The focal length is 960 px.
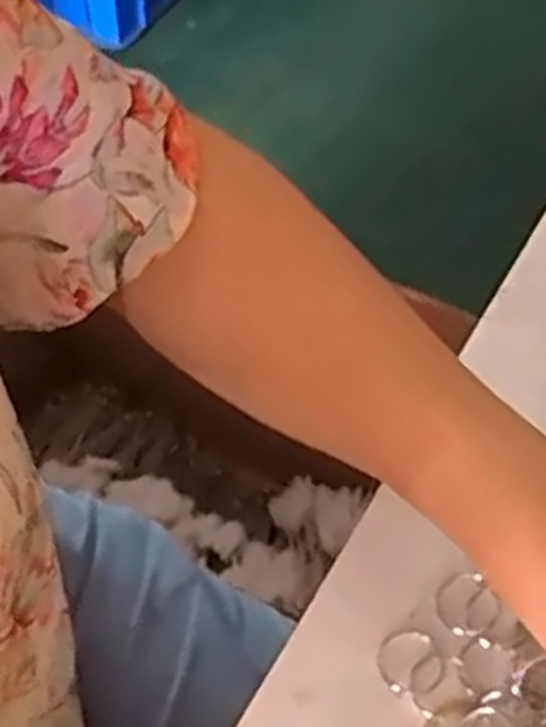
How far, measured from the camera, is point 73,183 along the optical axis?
1.038ft

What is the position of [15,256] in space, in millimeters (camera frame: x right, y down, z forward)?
(-88, -37, 324)

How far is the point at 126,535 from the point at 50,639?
175 mm

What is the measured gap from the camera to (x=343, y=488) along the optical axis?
3.432 ft

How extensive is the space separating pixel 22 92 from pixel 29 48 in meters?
0.01

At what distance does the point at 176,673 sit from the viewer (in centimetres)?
43.7

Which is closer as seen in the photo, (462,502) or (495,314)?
(462,502)

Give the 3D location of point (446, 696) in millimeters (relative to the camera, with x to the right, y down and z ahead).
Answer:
(64, 123, 360)

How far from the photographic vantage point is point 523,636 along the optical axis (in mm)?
369

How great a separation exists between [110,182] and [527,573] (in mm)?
182

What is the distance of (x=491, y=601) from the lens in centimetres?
37.8

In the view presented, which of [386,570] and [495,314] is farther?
[495,314]

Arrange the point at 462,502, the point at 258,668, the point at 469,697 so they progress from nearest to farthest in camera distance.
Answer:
the point at 462,502
the point at 469,697
the point at 258,668

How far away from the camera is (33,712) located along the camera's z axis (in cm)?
32.0

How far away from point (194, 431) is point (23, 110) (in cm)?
88.1

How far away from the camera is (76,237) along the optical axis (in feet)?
1.07

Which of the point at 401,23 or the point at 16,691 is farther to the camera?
the point at 401,23

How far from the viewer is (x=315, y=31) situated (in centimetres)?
189.2

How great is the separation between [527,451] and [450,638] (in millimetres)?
97

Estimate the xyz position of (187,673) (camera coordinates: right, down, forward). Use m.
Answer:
(-0.039, 0.141, 0.436)

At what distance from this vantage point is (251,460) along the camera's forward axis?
3.792ft

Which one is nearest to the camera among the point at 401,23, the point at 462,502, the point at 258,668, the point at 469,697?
the point at 462,502

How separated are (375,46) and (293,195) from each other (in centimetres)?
162.2
